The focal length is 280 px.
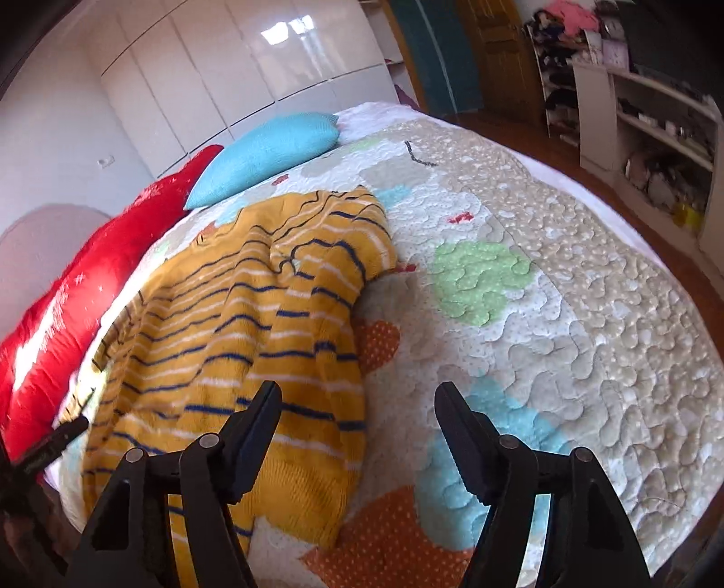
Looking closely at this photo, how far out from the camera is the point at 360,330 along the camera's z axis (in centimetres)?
19.9

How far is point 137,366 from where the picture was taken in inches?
10.43

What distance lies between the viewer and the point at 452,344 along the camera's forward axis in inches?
6.50

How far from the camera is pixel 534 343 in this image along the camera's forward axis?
0.144 metres

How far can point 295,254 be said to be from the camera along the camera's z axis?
0.283 meters

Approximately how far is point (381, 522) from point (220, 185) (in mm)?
716

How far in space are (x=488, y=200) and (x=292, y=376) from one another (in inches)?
9.70

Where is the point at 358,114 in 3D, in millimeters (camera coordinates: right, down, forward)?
(5, -770, 888)

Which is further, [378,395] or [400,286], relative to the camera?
[400,286]

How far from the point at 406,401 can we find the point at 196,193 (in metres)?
0.705

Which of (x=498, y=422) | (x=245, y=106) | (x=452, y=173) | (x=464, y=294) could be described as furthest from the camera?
(x=245, y=106)

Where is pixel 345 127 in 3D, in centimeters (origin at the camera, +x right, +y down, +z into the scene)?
(-3.8, -60.3, 76.7)

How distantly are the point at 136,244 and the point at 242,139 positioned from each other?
0.436 meters

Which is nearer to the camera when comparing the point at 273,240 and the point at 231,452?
the point at 231,452

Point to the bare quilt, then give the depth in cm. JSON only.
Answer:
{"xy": [543, 316], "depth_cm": 15.2}

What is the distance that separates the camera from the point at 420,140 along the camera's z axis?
391 millimetres

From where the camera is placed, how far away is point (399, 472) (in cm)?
12.8

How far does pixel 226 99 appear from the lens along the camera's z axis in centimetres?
146.0
